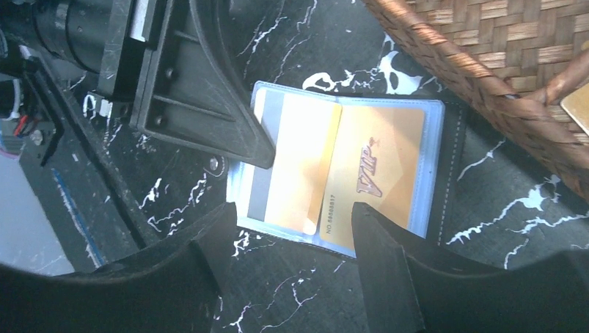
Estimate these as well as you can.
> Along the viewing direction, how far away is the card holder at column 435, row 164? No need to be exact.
17cm.
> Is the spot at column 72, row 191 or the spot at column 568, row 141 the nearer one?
The spot at column 568, row 141.
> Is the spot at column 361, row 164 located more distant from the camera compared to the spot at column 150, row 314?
Yes.
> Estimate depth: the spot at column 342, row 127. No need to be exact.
19cm.
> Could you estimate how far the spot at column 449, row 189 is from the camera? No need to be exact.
17cm.
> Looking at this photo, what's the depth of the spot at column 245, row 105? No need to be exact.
20cm.
